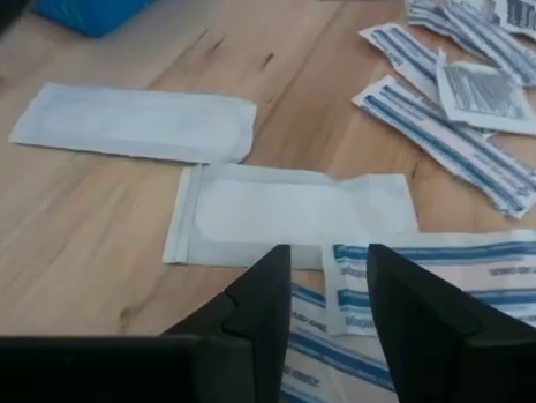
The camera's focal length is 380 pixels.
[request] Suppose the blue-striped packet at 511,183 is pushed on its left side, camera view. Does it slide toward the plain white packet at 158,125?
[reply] No.
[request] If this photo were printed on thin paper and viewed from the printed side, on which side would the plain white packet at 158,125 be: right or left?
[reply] Left.
